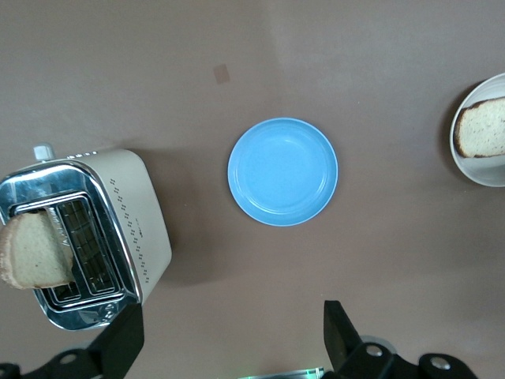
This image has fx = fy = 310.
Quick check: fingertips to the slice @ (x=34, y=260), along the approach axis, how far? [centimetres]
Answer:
22.5 cm.
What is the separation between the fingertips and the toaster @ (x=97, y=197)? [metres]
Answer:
0.315 m.
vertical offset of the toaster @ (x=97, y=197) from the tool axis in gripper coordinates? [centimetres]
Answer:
3.6 cm up.
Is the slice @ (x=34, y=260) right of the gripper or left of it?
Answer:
Left.
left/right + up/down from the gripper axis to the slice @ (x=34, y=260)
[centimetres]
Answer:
27.6 cm to the left, 4.6 cm down.
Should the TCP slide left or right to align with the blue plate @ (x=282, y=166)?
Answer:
Right.
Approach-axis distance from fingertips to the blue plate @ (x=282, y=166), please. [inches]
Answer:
16.1 in.
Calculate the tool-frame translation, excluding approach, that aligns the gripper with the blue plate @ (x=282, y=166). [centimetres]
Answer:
6.1 cm to the right, 7.6 cm up.
